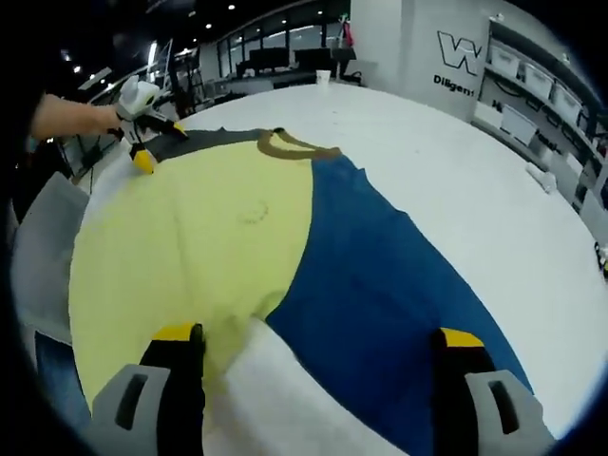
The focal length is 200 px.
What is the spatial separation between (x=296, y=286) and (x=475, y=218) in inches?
8.34

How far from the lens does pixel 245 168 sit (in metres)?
0.225

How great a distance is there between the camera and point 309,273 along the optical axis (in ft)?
0.437

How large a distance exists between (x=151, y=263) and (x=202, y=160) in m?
0.181

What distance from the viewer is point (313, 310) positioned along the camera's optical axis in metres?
0.118

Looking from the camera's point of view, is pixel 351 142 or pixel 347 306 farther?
pixel 351 142

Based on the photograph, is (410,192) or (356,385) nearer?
(356,385)

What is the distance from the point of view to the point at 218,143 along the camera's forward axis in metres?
0.290

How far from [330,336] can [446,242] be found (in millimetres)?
133

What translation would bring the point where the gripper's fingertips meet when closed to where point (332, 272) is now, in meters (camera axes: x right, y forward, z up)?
(0.000, 0.007, 0.032)

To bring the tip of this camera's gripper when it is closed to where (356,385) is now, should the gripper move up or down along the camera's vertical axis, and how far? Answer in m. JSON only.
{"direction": "down", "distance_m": 0.028}

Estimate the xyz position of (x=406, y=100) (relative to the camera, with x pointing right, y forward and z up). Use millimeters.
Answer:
(387, 643, 588)

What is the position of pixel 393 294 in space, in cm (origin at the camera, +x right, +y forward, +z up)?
(5.3, 12.4, -3.7)

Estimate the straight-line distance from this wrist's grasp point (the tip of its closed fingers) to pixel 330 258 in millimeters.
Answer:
43

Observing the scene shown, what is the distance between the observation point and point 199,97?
318.7cm

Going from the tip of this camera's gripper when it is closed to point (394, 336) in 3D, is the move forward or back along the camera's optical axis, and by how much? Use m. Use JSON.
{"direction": "back", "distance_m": 0.020}

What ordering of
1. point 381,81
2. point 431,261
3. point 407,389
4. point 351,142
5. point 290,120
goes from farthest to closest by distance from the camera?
point 381,81, point 290,120, point 351,142, point 431,261, point 407,389

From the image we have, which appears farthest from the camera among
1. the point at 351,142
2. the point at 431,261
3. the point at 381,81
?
the point at 381,81

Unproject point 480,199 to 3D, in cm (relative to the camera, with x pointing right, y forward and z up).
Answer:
(22.6, 20.3, 5.3)

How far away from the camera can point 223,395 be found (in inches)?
3.30

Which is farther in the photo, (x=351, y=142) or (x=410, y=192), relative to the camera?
(x=351, y=142)

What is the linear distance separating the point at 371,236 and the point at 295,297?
3.00 inches

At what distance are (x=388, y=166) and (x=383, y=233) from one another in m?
0.124

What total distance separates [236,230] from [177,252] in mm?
61

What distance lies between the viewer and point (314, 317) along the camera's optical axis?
0.115 meters

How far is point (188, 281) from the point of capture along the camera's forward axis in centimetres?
13.1

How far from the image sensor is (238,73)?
75.09 inches
